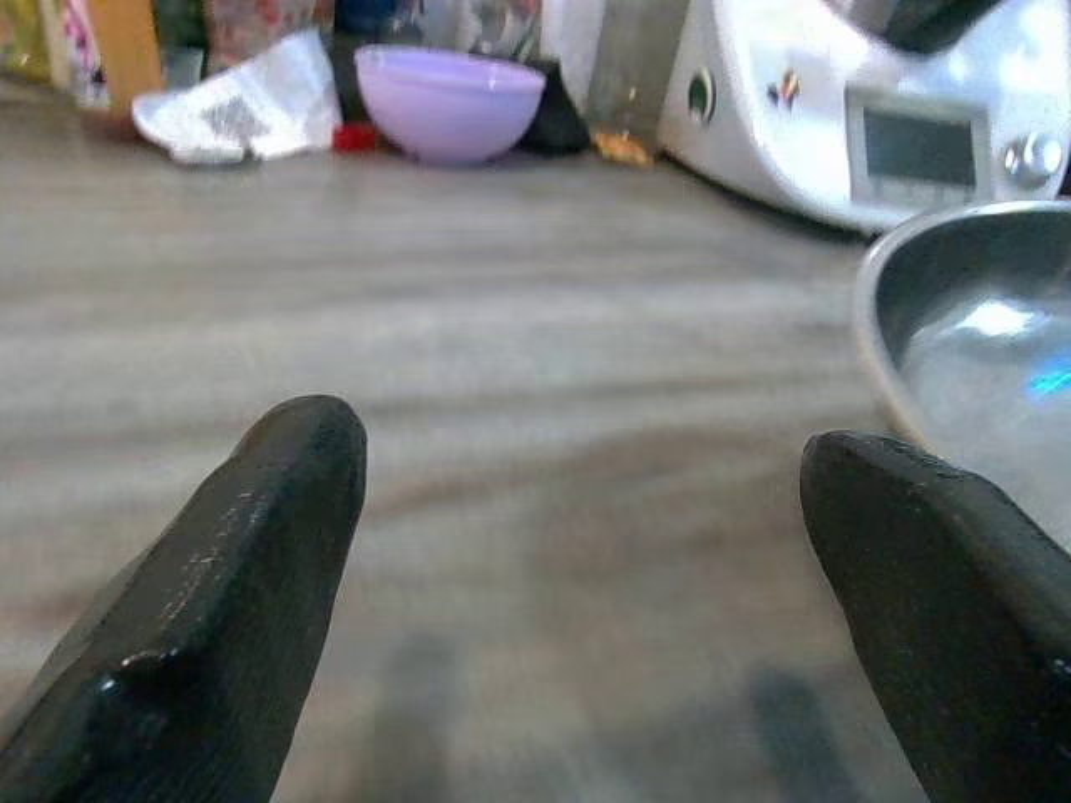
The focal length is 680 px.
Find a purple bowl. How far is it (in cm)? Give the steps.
Position in the image: (432, 124)
Endpoints: (363, 97), (533, 118)
Apparent span = sqrt((533 - 363)^2 + (118 - 97)^2) = 171 px
Physical span ≈ 12.2 cm
Depth = focal length * physical span / apparent span = 680 * 12.2 / 171 = 48.5 cm
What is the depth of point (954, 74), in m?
0.50
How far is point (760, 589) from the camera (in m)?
0.18
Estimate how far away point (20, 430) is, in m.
0.20
